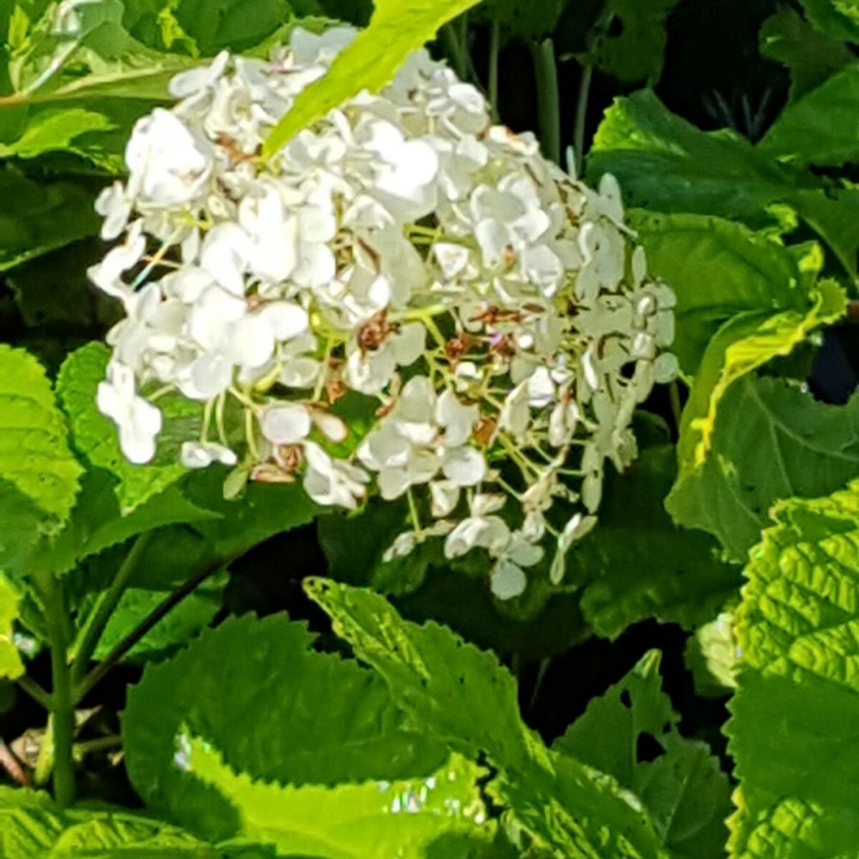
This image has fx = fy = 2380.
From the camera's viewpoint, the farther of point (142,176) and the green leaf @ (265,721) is the green leaf @ (265,721).
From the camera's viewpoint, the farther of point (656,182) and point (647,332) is point (656,182).
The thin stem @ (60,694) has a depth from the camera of 606 mm.
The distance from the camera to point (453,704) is 537 mm.
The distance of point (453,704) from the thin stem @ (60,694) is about 121 mm.
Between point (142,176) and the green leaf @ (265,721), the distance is 160 mm.
